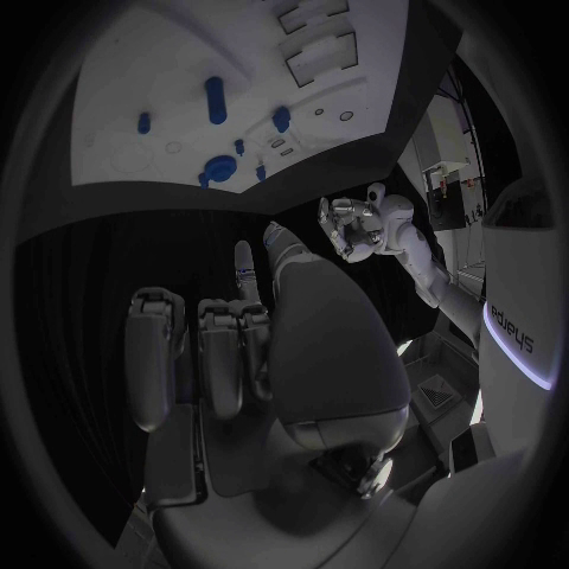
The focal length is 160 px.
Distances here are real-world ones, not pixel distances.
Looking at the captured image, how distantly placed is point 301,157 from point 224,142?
7.17 inches

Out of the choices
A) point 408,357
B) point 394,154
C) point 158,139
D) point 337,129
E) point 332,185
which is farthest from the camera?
point 408,357

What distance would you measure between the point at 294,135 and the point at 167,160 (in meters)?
0.21

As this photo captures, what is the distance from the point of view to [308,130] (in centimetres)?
22.0

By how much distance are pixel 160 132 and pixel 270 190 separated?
397 millimetres

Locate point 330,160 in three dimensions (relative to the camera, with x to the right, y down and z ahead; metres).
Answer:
(0.131, -0.261, 0.360)

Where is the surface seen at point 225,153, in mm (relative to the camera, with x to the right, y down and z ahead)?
(-94, -179, 228)

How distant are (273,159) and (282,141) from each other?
2.54 inches

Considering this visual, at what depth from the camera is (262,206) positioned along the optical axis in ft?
2.17

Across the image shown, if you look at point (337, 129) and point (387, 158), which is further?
point (387, 158)

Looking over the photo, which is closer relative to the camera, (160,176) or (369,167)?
(160,176)

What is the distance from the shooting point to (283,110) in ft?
0.54

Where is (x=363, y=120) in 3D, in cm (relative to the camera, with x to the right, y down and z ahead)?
(14.1, -22.4, 19.5)

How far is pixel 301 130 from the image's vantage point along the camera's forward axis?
217 millimetres

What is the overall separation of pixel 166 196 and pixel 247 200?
28.8 cm

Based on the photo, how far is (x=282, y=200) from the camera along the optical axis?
2.138 feet

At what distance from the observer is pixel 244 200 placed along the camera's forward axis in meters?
0.52

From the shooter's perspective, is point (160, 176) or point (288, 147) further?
point (288, 147)

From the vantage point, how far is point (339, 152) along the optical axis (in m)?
0.32

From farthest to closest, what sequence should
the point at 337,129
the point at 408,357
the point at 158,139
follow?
1. the point at 408,357
2. the point at 337,129
3. the point at 158,139

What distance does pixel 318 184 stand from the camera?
539 mm

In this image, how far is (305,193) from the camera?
624mm

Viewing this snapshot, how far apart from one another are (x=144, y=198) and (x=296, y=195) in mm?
533
